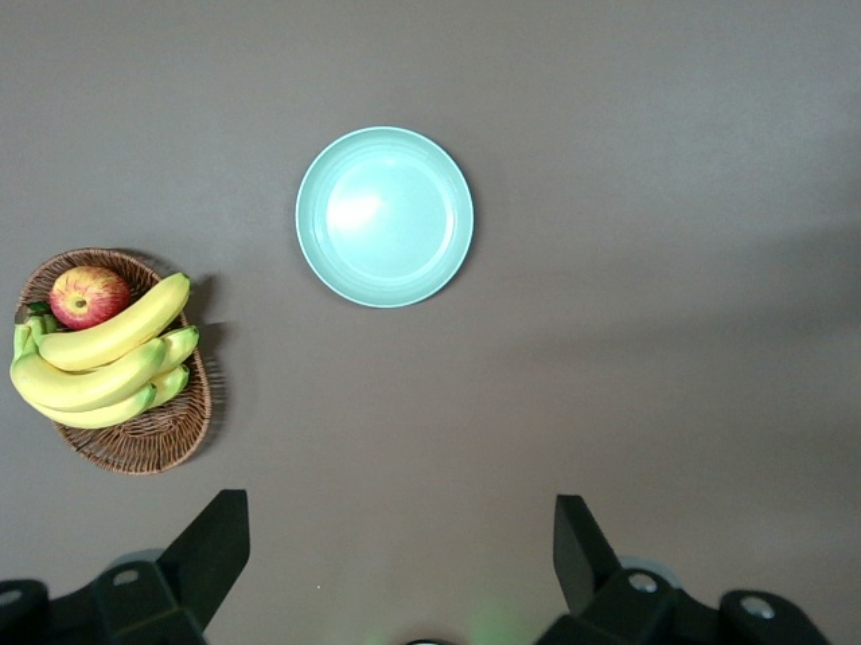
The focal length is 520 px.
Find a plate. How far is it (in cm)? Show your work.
Position in the image: (386, 217)
Opposite edges: (343, 136), (425, 298)
Span in the image = sqrt((425 - 343)^2 + (298 - 136)^2) = 182 px
Real span: about 19.9 cm
Distance = focal length * real span / span in the image = 520 * 19.9 / 182 = 56.9 cm
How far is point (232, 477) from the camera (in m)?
0.671
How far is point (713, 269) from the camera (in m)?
0.609
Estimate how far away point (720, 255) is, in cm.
60.6
